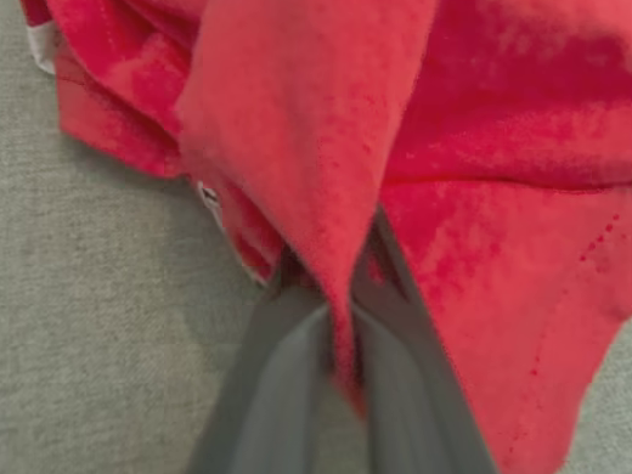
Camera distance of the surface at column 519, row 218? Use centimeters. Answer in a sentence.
As far as I can tell, the surface at column 519, row 218 is 11 cm from the camera.
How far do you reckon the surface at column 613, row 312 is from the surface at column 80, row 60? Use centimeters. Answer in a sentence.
distance from the surface at column 613, row 312 to the surface at column 80, row 60 is roughly 13 cm
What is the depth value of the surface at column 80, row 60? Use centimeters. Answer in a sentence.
Seen from the camera, the surface at column 80, row 60 lies at a depth of 13 cm.
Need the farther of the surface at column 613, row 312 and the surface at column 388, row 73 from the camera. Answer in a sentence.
Between the surface at column 613, row 312 and the surface at column 388, row 73, the object deeper in the scene is the surface at column 613, row 312.
